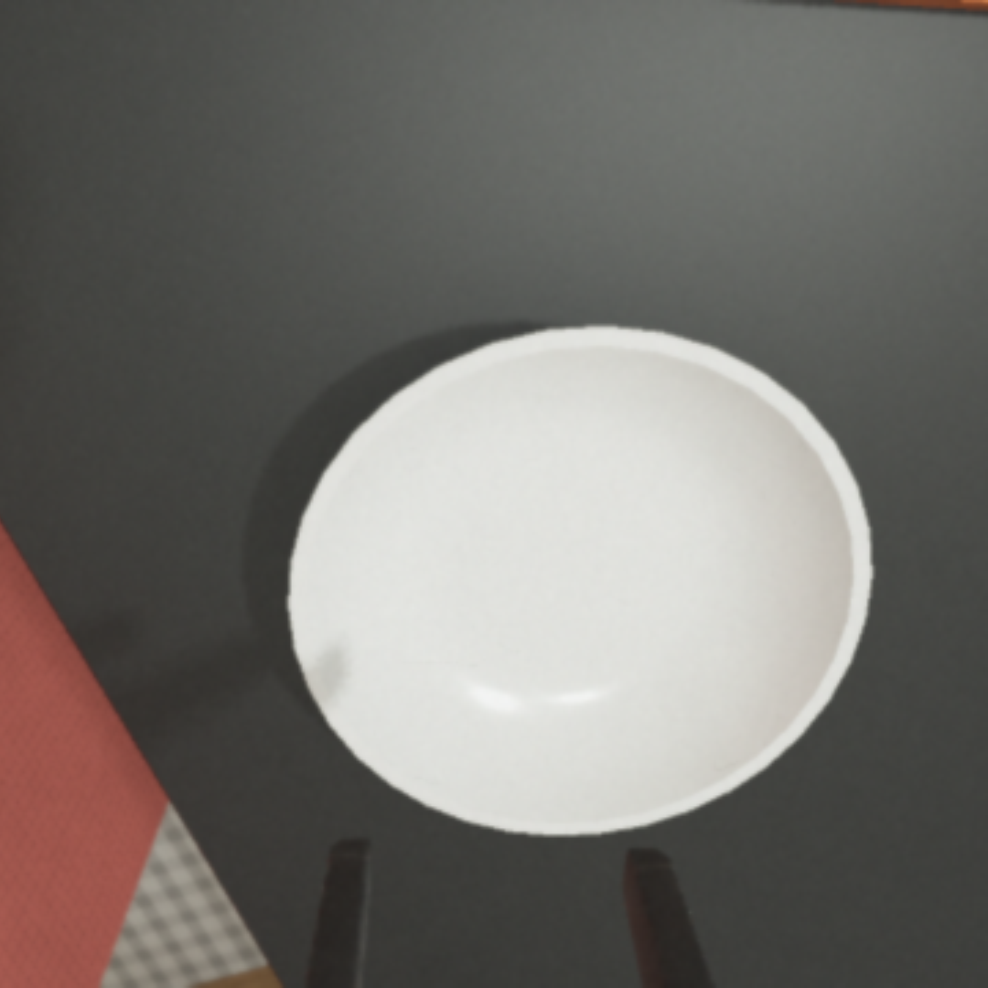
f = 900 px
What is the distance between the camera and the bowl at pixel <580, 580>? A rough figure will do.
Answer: about 19 cm
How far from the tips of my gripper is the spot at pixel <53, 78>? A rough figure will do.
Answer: about 14 cm
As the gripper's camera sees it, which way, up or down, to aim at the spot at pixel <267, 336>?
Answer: up
